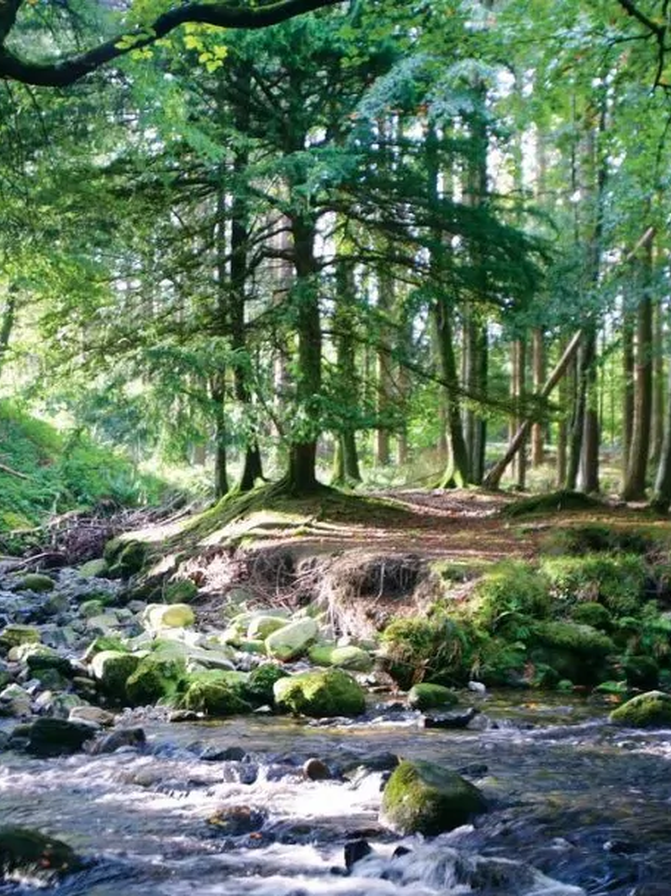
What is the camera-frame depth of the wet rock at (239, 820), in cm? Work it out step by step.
Edges: (205, 820), (266, 820)
Real size across the view ≈ 36.6 cm
Size in pixels = 266 − 205 = 61 px
Focal length ≈ 940 px
Depth = focal length × real size / size in pixels = 940 × 36.6 / 61 = 564.0 cm
